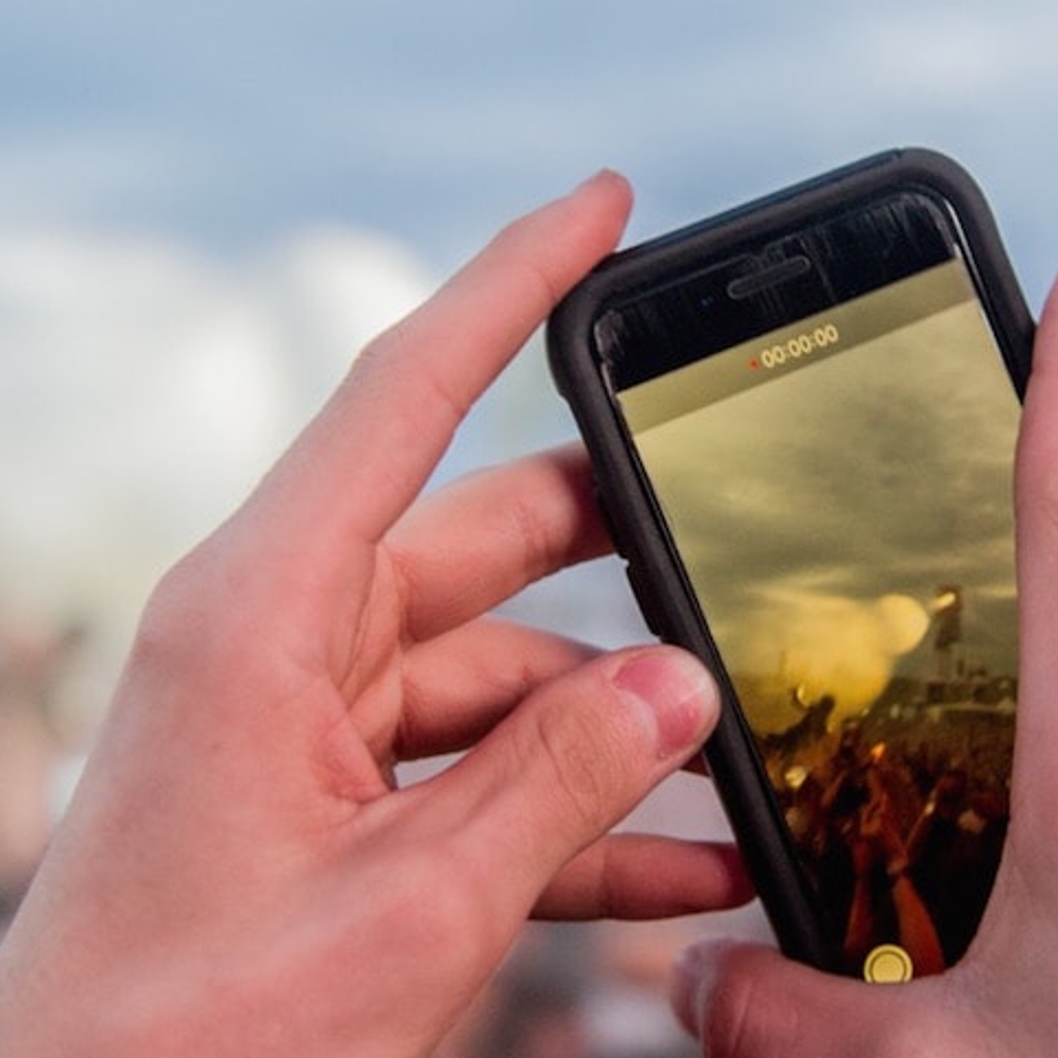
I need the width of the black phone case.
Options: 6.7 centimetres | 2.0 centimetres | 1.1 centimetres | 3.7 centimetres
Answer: 6.7 centimetres
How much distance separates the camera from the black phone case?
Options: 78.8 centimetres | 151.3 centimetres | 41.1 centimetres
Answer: 41.1 centimetres
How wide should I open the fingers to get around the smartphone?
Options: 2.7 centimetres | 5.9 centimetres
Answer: 5.9 centimetres
